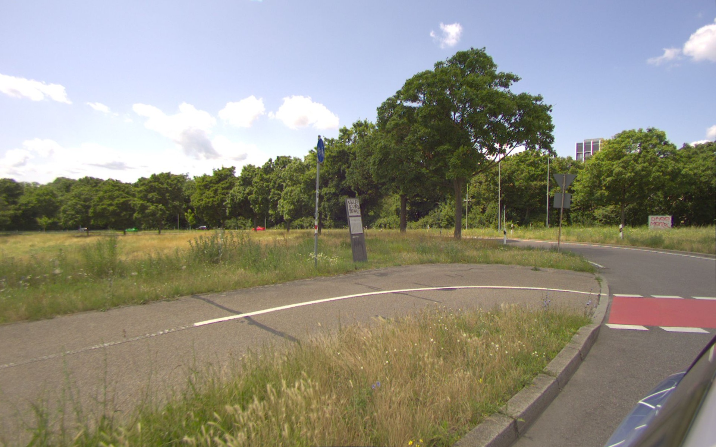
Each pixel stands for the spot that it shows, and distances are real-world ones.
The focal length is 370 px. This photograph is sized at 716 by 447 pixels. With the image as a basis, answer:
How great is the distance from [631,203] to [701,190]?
7333 mm

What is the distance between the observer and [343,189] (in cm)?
3899

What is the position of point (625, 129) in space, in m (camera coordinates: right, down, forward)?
(34.67, -10.96, 47.11)

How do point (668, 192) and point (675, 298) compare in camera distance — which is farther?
point (668, 192)

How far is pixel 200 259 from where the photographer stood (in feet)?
31.3

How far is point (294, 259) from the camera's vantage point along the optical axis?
9091mm

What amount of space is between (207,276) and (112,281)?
1.63m

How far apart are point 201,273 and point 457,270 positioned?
6582 mm

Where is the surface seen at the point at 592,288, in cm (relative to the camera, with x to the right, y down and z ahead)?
(549, 153, 849)

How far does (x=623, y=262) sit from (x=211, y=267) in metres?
14.7

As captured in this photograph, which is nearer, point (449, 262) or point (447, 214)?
point (449, 262)

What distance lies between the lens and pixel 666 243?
1995 cm

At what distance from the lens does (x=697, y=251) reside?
17386 mm

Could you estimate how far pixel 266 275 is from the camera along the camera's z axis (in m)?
7.87

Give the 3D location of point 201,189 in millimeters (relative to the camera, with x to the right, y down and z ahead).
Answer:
(-31918, -6049, 77933)

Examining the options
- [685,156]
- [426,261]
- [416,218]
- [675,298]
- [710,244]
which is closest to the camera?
[675,298]

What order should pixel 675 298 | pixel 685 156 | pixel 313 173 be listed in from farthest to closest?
pixel 685 156 > pixel 313 173 > pixel 675 298

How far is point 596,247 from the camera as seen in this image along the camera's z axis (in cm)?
2192

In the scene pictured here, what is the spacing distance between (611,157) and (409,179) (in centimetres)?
3932

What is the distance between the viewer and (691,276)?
1032 cm

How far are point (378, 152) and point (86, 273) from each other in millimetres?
14921

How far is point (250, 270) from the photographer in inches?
329

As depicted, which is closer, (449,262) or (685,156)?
(449,262)
